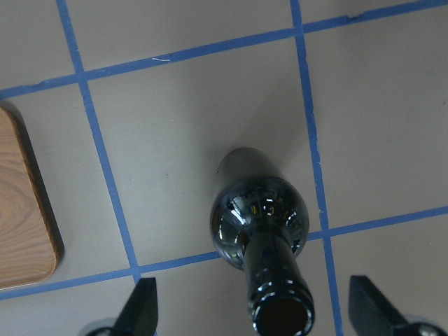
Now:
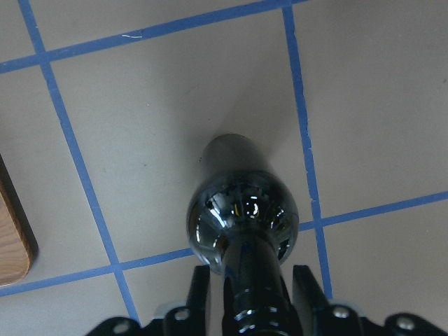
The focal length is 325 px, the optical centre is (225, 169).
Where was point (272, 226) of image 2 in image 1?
[287, 224]
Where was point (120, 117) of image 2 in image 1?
[147, 130]
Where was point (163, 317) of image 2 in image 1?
on the gripper
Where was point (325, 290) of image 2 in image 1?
[332, 298]
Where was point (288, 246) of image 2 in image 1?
[298, 246]
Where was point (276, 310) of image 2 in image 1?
[291, 282]
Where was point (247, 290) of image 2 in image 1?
[266, 269]
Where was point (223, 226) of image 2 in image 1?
[243, 223]
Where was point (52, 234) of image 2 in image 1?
[78, 237]
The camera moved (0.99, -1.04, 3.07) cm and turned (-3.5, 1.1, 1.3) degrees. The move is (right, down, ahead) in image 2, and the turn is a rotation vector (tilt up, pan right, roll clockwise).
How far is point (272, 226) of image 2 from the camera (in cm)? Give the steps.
Match in image 1: (287, 224)
Lens distortion: small
With the camera's turn undone = (287, 224) rotated by (3.5, -1.1, -1.3) degrees = (281, 202)
Shift in y = 202 - 226 = -24 px
Pixels from centre = 202 - 169 = 33 px
Depth = (focal length * move down - pixels from centre * move ahead) / shift = (325 * (-1.04) - 33 * 3.07) / (-24) = (-338 - 101.31) / (-24) = -439.31 / (-24) = 18.3 cm
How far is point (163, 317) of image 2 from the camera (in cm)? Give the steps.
Match in image 1: it moves with the camera, so can't triangulate
Depth ≈ 11.4 cm
